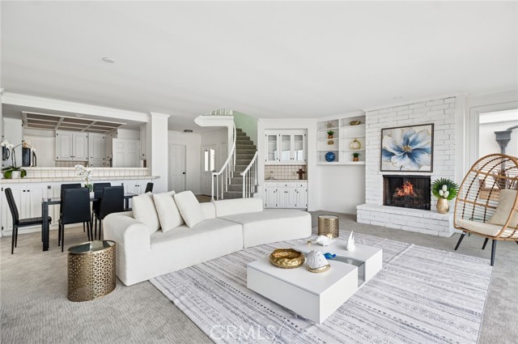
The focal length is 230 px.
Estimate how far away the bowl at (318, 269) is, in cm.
224.0
